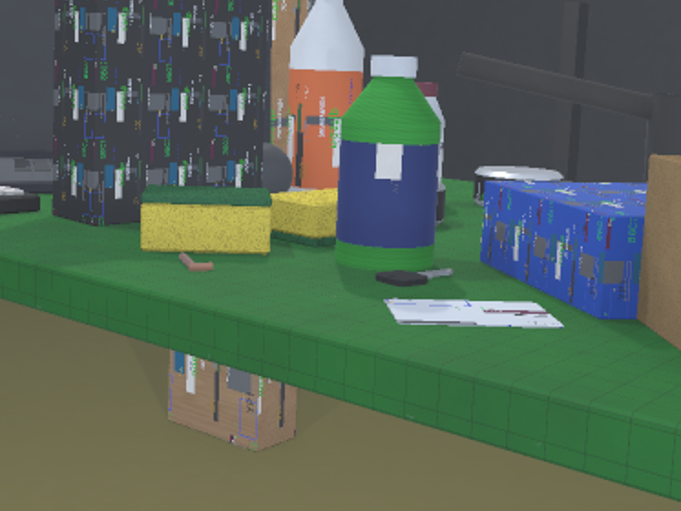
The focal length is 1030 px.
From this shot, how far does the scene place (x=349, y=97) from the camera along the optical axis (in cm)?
94.4

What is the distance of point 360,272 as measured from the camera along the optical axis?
25.67 inches

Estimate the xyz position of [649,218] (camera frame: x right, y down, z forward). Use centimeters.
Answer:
(16.1, -2.0, 54.6)

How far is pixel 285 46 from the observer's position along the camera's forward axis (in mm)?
2475

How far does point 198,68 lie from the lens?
0.822m

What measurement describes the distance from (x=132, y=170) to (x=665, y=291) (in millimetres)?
431

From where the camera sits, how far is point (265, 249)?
2.285 ft

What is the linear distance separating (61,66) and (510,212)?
1.216 feet

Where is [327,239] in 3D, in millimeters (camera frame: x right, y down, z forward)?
(-9, -11, 742)

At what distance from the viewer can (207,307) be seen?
546 millimetres

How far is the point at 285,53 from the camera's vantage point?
247.9 centimetres

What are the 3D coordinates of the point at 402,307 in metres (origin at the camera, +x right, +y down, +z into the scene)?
(0.033, 0.028, 0.560)

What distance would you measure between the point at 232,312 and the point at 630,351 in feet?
0.646

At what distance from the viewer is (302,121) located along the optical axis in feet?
3.103

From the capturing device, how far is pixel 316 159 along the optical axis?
0.946 metres
